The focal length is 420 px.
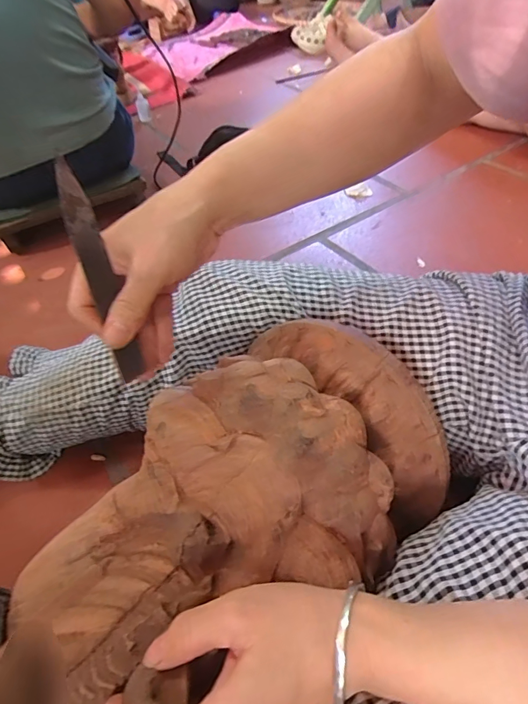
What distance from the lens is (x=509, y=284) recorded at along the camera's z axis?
39.4cm

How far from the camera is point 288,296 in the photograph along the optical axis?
40.8 cm

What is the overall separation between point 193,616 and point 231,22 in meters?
2.291

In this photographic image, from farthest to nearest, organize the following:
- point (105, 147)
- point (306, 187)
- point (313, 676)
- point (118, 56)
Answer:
point (118, 56) → point (105, 147) → point (306, 187) → point (313, 676)

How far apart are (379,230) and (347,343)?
54.5 centimetres

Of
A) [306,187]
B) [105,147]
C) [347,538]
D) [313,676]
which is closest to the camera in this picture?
[313,676]

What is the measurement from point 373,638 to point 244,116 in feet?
4.985

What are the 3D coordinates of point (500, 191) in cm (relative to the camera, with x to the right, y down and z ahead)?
(47.6, -32.4, 85.6)

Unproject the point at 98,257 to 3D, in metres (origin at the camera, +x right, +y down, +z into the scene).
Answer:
(-0.107, -0.062, 0.276)

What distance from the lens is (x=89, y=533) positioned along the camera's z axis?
0.308 metres

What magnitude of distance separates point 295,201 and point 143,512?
0.259 metres

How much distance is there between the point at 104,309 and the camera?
0.937 ft

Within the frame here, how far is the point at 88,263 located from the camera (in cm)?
27.4

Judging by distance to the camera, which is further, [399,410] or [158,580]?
[399,410]

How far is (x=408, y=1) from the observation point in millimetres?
1494

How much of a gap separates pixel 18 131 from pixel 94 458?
0.534 m

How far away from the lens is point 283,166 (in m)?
0.300

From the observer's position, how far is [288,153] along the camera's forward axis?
0.977 ft

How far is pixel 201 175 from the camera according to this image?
0.280 meters

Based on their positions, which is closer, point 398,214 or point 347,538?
point 347,538

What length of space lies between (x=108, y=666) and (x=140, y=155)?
1.110 m

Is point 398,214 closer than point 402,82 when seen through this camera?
No

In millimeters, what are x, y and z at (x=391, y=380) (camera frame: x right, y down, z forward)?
(98, 22, 327)
